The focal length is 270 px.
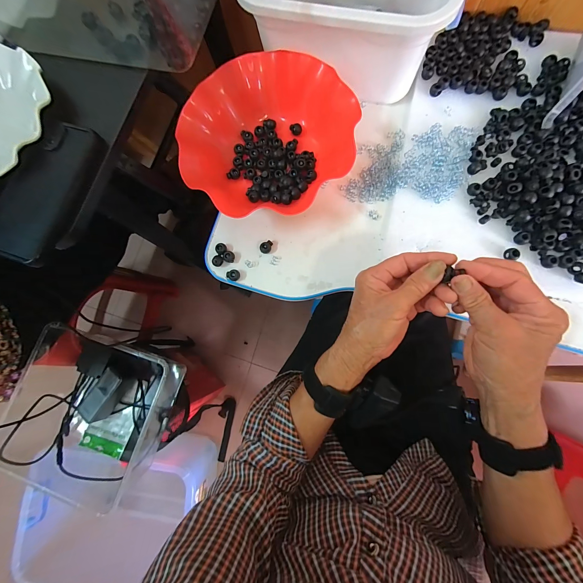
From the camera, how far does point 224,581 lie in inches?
7.84

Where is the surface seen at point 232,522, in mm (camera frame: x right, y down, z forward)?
(-54, 214, 249)

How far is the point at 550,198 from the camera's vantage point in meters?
0.314

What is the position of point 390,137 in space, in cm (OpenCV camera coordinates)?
(14.0, -21.9, 38.2)

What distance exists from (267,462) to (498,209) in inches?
16.34

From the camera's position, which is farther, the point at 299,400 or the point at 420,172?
the point at 420,172

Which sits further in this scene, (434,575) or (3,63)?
(3,63)

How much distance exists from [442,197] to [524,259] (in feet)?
0.407

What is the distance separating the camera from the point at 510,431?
0.800 feet

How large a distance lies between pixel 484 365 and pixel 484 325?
37 mm

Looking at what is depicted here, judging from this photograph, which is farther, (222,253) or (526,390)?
(222,253)

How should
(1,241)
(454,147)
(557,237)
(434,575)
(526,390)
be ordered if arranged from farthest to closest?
(454,147) > (557,237) > (1,241) > (434,575) > (526,390)

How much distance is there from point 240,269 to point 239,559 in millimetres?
295

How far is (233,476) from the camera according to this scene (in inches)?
11.91

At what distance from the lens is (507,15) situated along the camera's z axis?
38.2 cm

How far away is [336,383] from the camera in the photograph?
284mm

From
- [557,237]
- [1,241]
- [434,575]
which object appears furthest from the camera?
[557,237]

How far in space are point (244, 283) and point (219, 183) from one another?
145mm

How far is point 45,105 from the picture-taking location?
306 millimetres

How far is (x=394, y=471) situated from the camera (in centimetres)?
34.4

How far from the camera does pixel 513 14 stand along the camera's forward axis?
0.380 metres

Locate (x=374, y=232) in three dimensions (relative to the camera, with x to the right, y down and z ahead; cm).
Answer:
(11.2, -8.0, 36.3)

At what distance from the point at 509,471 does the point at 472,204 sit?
29.7 centimetres
